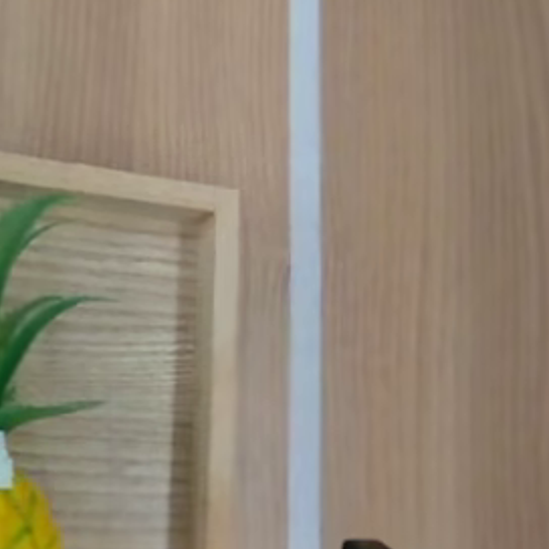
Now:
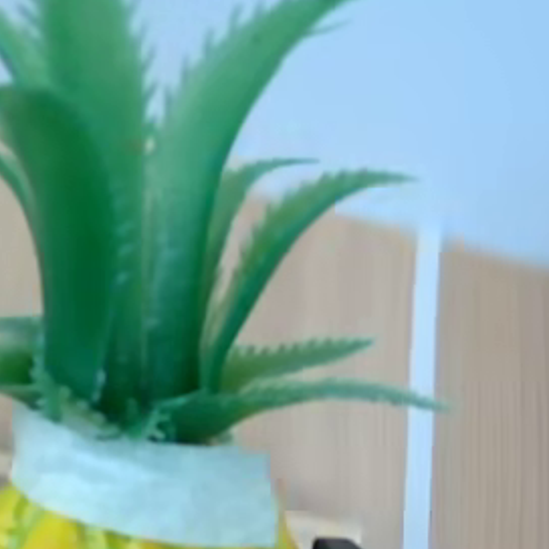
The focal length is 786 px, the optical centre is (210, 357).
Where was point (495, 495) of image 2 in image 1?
[397, 160]
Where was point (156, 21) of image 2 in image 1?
out of view
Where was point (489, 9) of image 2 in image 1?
out of view
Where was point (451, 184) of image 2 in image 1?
out of view
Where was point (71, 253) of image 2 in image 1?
moved
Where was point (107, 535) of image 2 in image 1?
moved
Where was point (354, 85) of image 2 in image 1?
out of view
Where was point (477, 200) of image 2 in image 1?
out of view
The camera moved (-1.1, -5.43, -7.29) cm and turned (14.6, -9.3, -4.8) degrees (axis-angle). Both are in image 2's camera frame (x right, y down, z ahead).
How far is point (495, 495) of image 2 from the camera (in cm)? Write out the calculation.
Same point in image 1: (397, 160)
Lens distortion: small
Without the rotation = (397, 160) rotated by (-14.6, 9.3, 4.8) degrees = (539, 382)
Disparity in y = 382 - 495 = -113 px
Pixels from centre = 382 - 357 = 25 px
Depth = (focal length × move down - pixels from centre × move ahead) / disparity = (786 × (-5.43) - 25 × (-7.29)) / (-113) = (-4267.98 - (-182.25)) / (-113) = -4085.73 / (-113) = 36.2 cm
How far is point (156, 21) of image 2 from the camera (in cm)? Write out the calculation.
Same point in image 1: out of view, so can't triangulate
Estimated depth ≈ 28.5 cm
